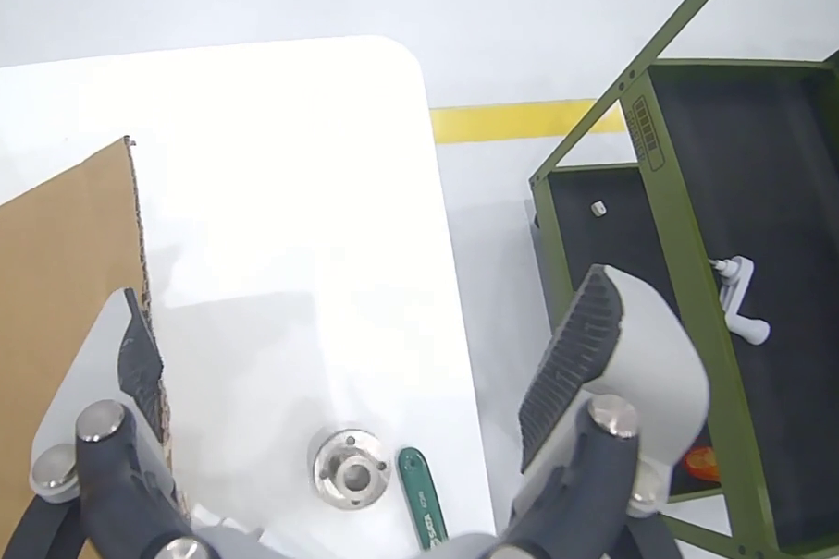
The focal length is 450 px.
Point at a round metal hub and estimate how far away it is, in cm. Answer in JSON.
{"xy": [351, 472], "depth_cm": 31.6}
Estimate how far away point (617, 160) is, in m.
1.086
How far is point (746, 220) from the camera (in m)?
0.597
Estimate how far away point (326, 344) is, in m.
0.351
